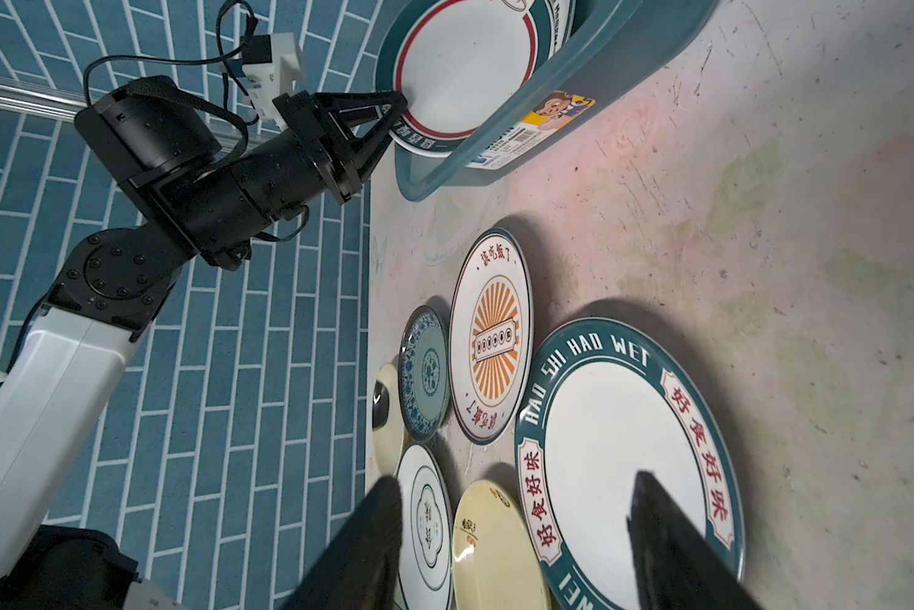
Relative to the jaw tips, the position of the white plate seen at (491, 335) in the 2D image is higher.
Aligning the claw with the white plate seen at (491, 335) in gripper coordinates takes 12 mm left and 159 mm down.
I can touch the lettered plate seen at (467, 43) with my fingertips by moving 34 mm left, 76 mm up and 354 mm forward.
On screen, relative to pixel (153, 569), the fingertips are higher.
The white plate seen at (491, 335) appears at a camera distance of 402 mm.
